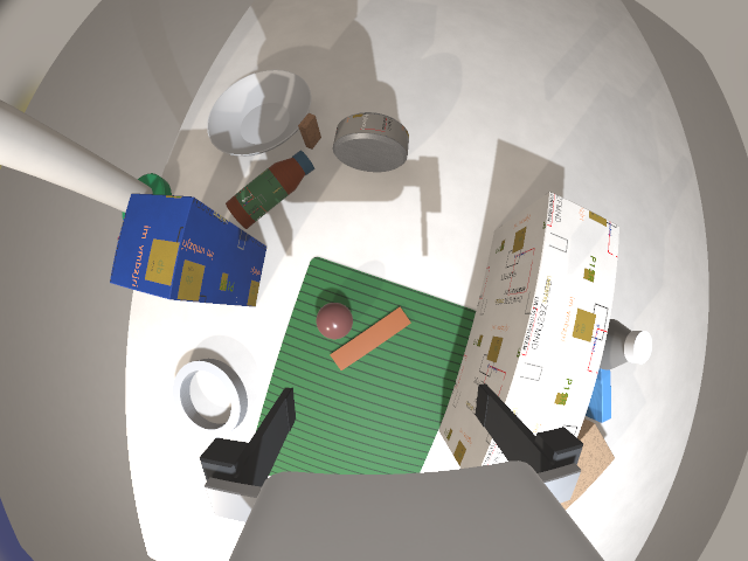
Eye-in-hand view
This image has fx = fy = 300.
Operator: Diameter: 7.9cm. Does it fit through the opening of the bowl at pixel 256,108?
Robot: yes
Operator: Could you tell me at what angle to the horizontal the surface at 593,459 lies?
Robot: 0 deg
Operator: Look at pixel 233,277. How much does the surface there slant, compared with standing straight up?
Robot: 0 deg
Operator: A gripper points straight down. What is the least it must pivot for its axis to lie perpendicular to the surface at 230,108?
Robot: 41 deg
